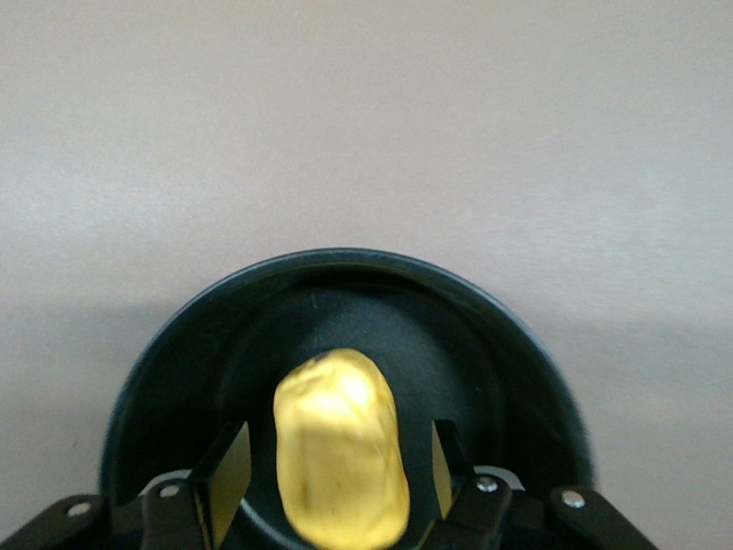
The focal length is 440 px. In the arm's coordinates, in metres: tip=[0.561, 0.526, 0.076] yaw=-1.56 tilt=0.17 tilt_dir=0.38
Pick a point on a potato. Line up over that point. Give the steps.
Potato: at (340, 425)
Going straight down, the gripper lands at: (346, 419)
Offset right in the image ≈ -0.002 m
Offset up in the image ≈ -0.003 m
Image right, in the arm's axes = (cos(yaw), sin(yaw)) = (cos(-1.56), sin(-1.56)) = (0.011, -1.000)
Image up, in the arm's axes = (-sin(yaw), cos(yaw)) = (1.000, 0.011)
Move = offset right · image right + offset up · image up = -0.002 · (0.011, -1.000) + (-0.003) · (1.000, 0.011) = (-0.003, 0.002) m
New position = tip + move = (0.561, 0.526) + (-0.003, 0.002) = (0.558, 0.528) m
Length of the move = √((-0.003)² + 0.002²) = 0.004 m
Lined up before moving (within 0.02 m)? 0.004 < 0.02, so yes
